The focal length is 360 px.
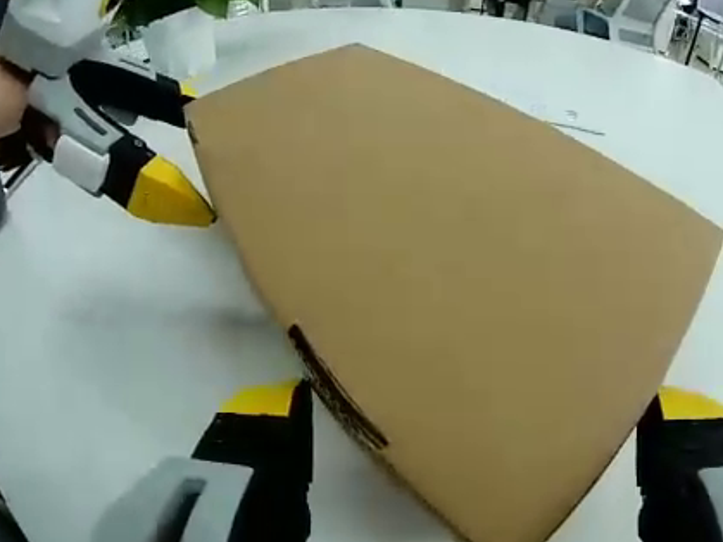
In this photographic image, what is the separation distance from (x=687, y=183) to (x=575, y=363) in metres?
0.33

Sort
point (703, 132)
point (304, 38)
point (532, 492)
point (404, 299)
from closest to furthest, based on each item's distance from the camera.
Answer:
1. point (532, 492)
2. point (404, 299)
3. point (703, 132)
4. point (304, 38)

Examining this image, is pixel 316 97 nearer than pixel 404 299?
No

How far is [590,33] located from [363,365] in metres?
2.65

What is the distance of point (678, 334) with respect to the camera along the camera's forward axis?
7.4 centimetres

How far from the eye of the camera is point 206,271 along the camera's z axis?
243 millimetres

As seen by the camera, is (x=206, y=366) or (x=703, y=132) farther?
(x=703, y=132)

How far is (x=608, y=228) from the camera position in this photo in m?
0.10

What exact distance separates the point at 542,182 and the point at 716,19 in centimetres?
370.1

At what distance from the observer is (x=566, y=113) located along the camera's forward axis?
1.133 feet

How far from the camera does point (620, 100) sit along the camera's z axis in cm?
37.0

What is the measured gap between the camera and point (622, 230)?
0.328 feet

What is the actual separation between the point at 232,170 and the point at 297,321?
8.6 cm

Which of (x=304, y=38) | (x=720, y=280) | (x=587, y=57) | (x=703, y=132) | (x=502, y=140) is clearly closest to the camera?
(x=502, y=140)

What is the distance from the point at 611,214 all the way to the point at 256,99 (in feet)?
0.66

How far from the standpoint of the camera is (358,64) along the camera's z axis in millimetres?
214

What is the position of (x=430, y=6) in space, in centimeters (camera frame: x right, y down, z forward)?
(43.3, -216.7, 238.1)

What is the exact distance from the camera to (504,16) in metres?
2.05

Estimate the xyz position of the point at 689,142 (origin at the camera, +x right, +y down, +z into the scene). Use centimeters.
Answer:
(40.6, -15.8, 29.7)

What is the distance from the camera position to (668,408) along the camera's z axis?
0.225 feet

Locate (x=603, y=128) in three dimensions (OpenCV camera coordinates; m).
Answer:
(0.268, -0.161, 0.321)

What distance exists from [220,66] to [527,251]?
67.4cm
